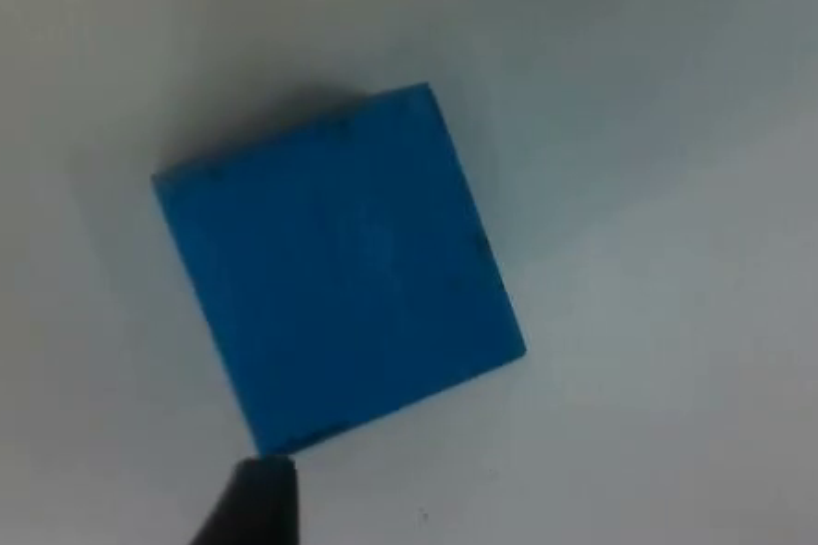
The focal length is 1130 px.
The span of the blue cube from edge to edge is 5 cm.
